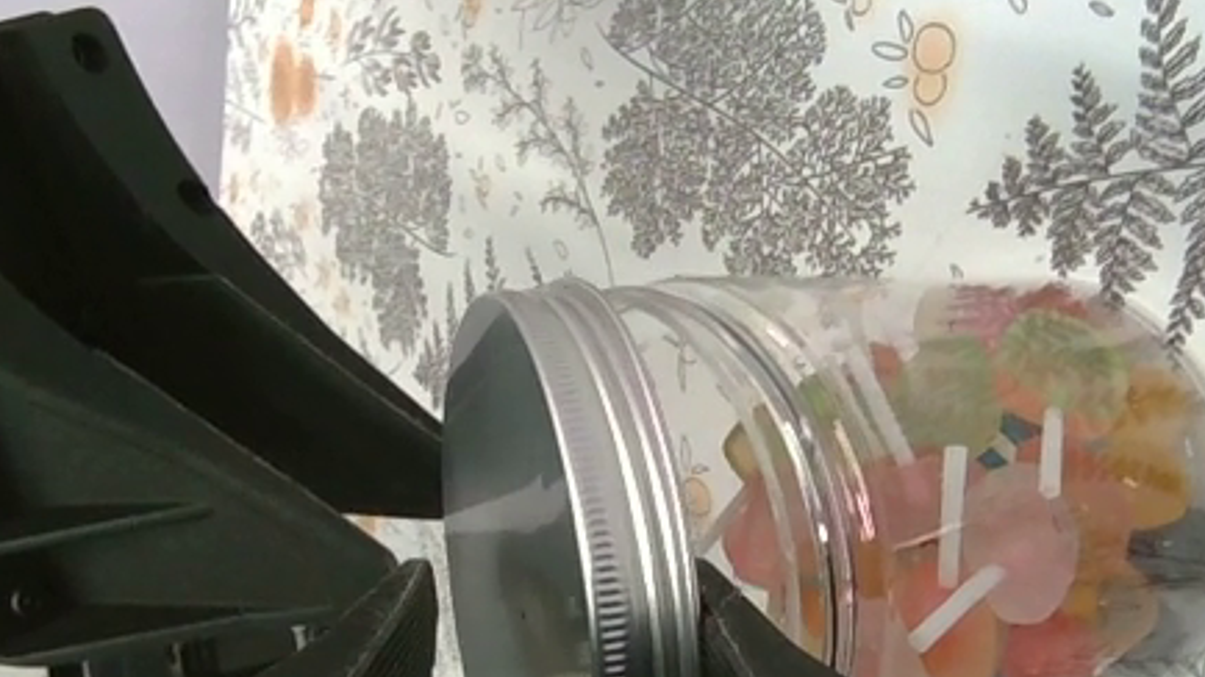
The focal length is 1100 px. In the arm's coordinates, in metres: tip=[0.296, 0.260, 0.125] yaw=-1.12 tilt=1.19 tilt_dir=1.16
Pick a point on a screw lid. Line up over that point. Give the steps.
Screw lid: pixel (512, 570)
Where the gripper would land: (554, 582)
Error right in the image ≈ -0.004 m
Error up in the image ≈ 0.002 m
Image right, in the arm's axes = (cos(yaw), sin(yaw)) = (cos(-1.12), sin(-1.12)) = (0.436, -0.900)
Image up, in the arm's axes = (-sin(yaw), cos(yaw)) = (0.900, 0.436)
Move = error right · image right + error up · image up = -0.004 · (0.436, -0.900) + 0.002 · (0.900, 0.436) = (0.000, 0.004) m
Target = tip + move = (0.296, 0.260) + (0.000, 0.004) = (0.296, 0.264) m
Length of the move = √(0.000² + 0.004²) = 0.004 m
Lined up before the move (within 0.02 m)? 0.004 < 0.02, so yes
